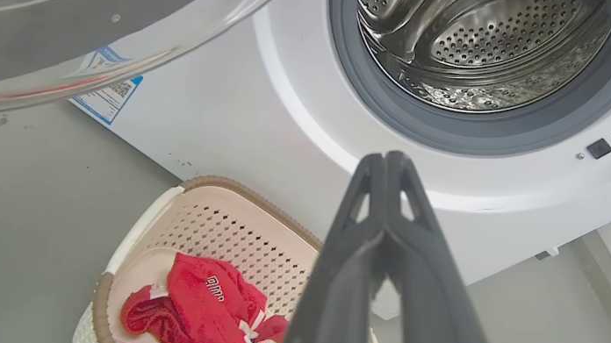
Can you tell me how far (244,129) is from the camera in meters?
0.56

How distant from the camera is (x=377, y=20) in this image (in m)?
0.81

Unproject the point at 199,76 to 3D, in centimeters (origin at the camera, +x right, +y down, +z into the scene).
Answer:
(-12.2, -11.2, 53.3)

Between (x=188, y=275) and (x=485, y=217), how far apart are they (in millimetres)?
376

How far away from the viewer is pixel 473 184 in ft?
1.77

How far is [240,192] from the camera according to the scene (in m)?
0.55

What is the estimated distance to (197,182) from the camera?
0.51 m

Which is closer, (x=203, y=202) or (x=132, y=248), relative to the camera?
(x=132, y=248)

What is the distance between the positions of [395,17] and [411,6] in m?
0.04

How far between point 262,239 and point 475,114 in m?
0.32

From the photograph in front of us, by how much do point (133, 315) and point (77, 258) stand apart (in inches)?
3.88

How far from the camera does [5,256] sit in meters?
0.53

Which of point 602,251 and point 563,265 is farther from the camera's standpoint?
point 602,251

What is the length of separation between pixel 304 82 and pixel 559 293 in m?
1.23

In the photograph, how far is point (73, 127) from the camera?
64.2 cm

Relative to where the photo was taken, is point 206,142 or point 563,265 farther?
point 563,265

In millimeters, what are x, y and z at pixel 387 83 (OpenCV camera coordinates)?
(96, -104, 503)

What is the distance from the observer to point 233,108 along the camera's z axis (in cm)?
54.8

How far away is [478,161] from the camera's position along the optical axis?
51.6 cm

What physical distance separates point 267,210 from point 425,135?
0.22 meters

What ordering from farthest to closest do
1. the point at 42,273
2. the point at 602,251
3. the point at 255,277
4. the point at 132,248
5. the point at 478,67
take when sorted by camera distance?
the point at 602,251 > the point at 478,67 > the point at 255,277 > the point at 42,273 > the point at 132,248

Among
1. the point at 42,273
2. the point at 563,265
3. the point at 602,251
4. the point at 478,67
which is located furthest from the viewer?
the point at 602,251

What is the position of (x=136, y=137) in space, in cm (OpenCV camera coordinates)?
(-22.2, -4.7, 62.9)
